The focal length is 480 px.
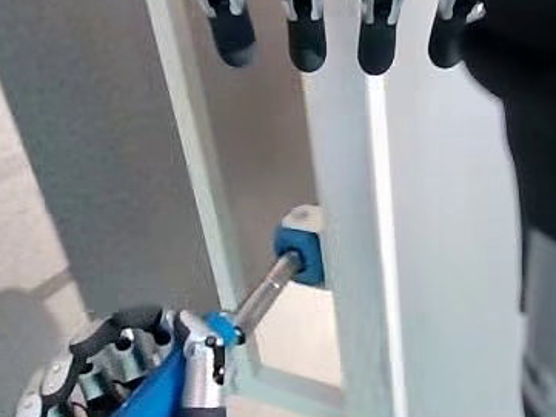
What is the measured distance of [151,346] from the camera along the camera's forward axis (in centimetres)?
24.4

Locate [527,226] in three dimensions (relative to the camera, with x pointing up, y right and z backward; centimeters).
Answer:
(-0.2, 3.2, -5.9)

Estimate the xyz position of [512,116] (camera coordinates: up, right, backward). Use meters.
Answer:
(0.011, 0.027, -0.052)

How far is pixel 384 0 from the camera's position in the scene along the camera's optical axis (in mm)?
152

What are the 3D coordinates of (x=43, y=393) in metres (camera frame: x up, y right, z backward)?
(-0.087, -0.108, -0.247)

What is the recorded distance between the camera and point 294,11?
16.4 centimetres

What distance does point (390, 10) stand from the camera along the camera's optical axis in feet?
0.508

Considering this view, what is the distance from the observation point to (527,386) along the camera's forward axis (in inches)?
2.83

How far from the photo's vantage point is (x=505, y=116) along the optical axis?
0.185 ft

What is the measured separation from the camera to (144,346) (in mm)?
245

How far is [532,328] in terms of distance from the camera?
6.6 cm

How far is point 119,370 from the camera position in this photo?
0.248m

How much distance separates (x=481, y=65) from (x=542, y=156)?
14 millimetres
